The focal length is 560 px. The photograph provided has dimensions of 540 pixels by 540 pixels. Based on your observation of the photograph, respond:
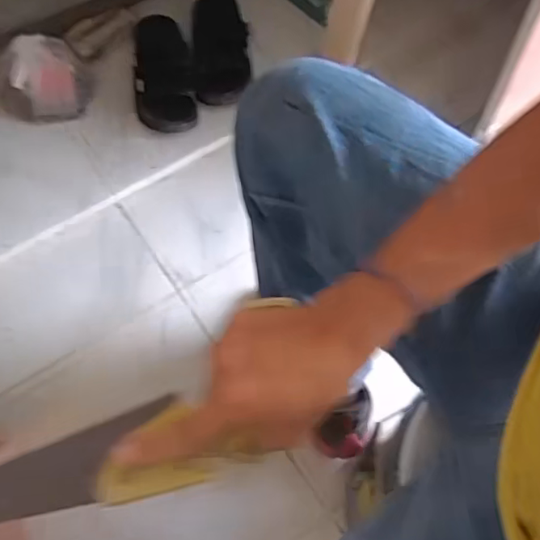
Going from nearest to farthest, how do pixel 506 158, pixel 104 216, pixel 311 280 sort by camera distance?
pixel 506 158, pixel 311 280, pixel 104 216

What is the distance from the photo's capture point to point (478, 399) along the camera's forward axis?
1.413ft

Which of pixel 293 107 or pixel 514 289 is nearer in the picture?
pixel 514 289

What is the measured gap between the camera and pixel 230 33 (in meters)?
0.991

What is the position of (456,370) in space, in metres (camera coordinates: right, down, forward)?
(0.141, 0.079, 0.445)

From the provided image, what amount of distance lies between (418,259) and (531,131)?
0.113 metres

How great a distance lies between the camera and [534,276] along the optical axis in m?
0.452

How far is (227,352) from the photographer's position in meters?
0.358

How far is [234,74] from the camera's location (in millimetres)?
965

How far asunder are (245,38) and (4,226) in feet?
1.697

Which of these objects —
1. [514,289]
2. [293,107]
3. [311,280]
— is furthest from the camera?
[311,280]

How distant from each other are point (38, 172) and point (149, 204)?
194 mm

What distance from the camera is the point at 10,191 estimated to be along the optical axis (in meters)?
0.881

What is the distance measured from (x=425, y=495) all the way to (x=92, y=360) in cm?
56.8

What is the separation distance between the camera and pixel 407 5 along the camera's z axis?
1.122 m

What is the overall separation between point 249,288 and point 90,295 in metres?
0.254

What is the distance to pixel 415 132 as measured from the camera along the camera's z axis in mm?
491

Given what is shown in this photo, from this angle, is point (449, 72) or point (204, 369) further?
point (449, 72)

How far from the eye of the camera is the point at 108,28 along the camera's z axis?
1.018 m

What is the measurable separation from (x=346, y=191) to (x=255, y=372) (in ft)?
0.690

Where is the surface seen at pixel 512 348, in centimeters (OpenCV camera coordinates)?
(18.0, 6.1, 44.1)

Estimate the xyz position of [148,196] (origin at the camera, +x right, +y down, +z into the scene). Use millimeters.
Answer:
(-207, -122, 918)

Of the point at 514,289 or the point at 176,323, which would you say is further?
the point at 176,323
